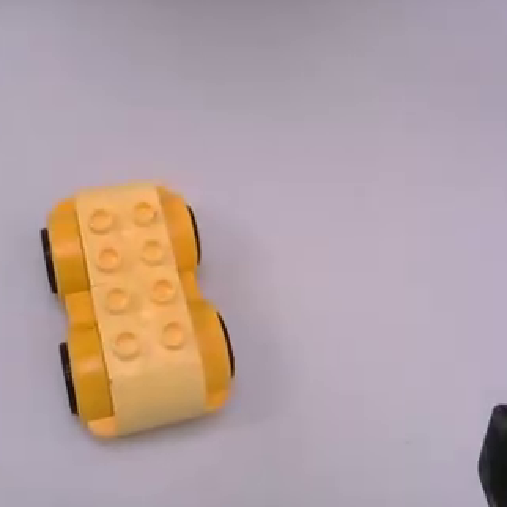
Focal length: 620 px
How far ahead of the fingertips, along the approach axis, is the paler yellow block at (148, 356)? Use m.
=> ~0.094 m
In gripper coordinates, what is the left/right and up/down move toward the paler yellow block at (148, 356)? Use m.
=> left: 0.011 m, down: 0.058 m
